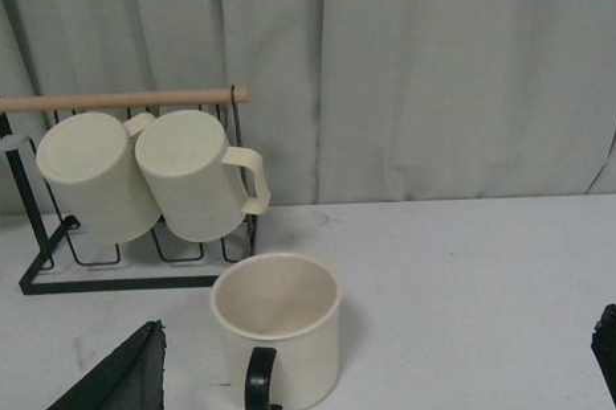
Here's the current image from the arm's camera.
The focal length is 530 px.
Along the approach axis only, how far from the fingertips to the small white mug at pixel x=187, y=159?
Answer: Still 12.0in.
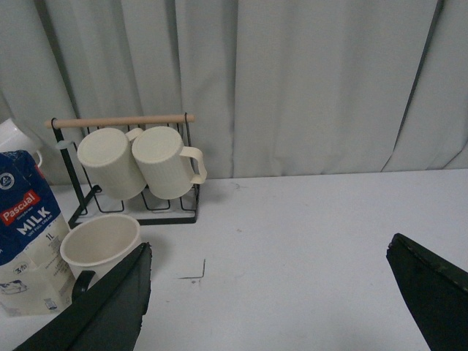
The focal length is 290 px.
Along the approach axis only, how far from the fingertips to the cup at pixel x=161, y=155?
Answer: Still 11.9in.
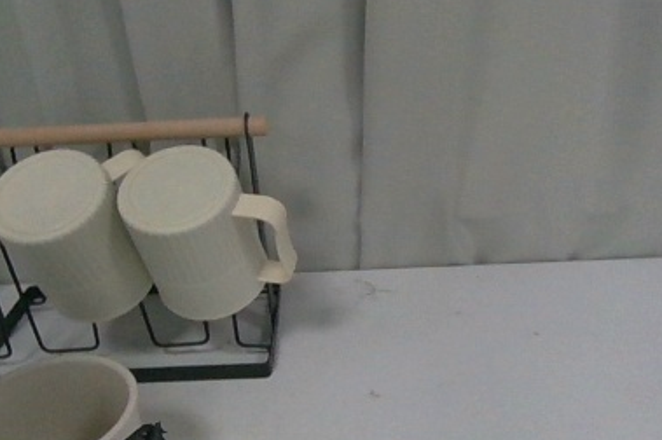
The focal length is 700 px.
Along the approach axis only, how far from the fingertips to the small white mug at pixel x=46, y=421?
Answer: Still 9.1in.
